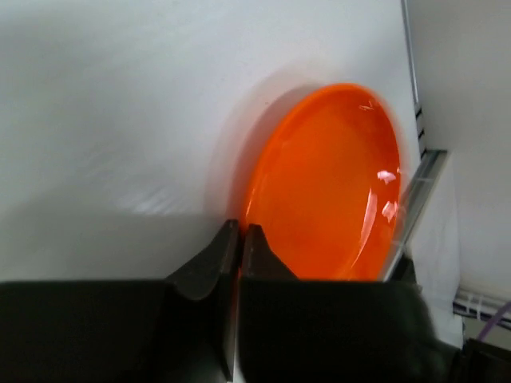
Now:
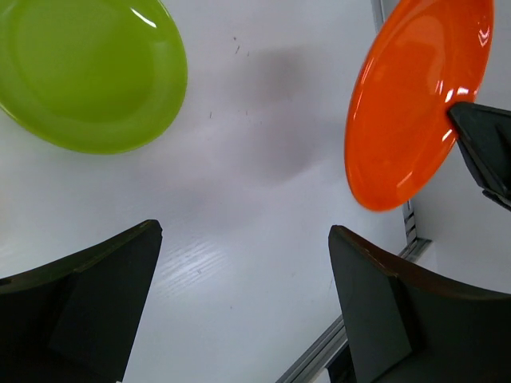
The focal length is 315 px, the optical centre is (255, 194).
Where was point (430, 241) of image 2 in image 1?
[445, 152]
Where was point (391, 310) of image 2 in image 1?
on the gripper
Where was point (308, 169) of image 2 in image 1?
out of view
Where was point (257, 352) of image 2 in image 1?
out of view
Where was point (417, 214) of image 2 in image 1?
[428, 110]
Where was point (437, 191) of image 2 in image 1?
[467, 61]
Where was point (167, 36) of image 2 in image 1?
out of view
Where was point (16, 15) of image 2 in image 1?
out of view
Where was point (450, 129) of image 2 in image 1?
moved
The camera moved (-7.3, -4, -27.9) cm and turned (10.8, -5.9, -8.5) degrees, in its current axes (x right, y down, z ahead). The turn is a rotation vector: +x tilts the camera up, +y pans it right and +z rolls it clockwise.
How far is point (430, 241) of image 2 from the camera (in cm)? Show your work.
Same point in image 1: (445, 152)
Lens distortion: small
With the camera's turn undone = (445, 152) rotated by (-10.8, 5.9, 8.5) degrees = (493, 244)
Disparity in x = 493 - 430 = 63 px
Pixels from centre = 493 - 255 = 238 px
Depth = (focal length · move right - pixels from centre · move ahead) / disparity = (315 · (-7.3) - 238 · (-27.9)) / 63 = (-2299.5 - (-6640.2)) / 63 = 4340.7 / 63 = 68.9 cm
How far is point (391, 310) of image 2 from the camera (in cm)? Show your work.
Same point in image 1: it moves with the camera, so can't triangulate
Depth ≈ 8.0 cm
